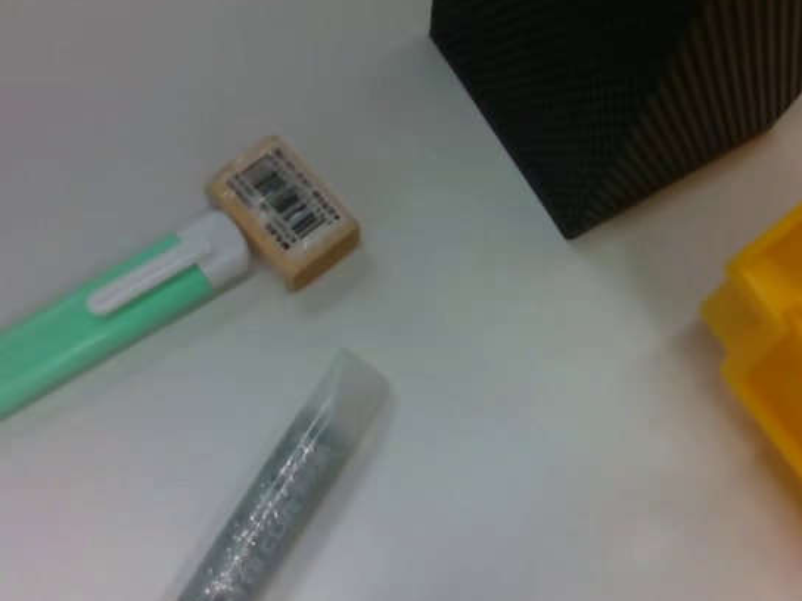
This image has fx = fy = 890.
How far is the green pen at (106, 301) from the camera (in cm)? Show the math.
Actual span ≈ 1.8 cm
Opposite edges: (93, 278), (130, 342)
Apparent span = sqrt((130 - 93)^2 + (342 - 278)^2) = 74 px
Distance = focal length * actual span / apparent span = 890 * 1.8 / 74 = 21.6 cm
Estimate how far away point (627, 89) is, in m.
0.176
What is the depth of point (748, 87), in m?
0.200
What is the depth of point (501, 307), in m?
0.229
